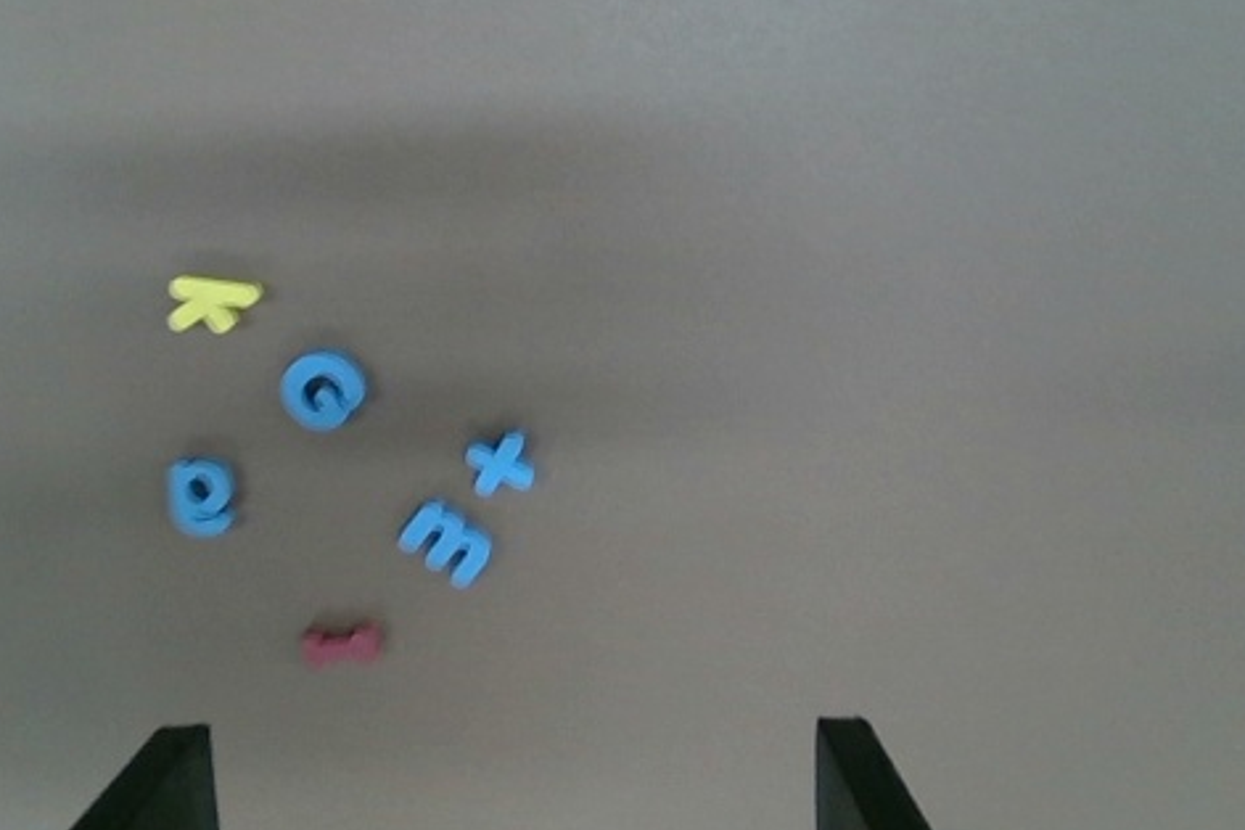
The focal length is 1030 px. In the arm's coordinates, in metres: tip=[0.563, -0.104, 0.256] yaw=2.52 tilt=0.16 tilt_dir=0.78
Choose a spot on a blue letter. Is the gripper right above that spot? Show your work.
Blue letter: at (437, 522)
Going straight down, the gripper lands at: (566, 337)
Offset right in the picture ≈ -0.056 m
Offset up in the picture ≈ -0.080 m
Picture right, in the arm's axes = (cos(yaw), sin(yaw)) = (cos(2.52), sin(2.52)) = (-0.813, 0.582)
Picture up, in the arm's axes = (-sin(yaw), cos(yaw)) = (-0.582, -0.813)
Move = offset right · picture right + offset up · picture up = -0.056 · (-0.813, 0.582) + (-0.080) · (-0.582, -0.813) = (0.092, 0.032) m
Target = tip + move = (0.563, -0.104) + (0.092, 0.032) = (0.655, -0.072) m
Distance to move = √(0.092² + 0.032²) = 0.097 m
Lined up (within 0.02 m)? 0.097 ≥ 0.02, so no
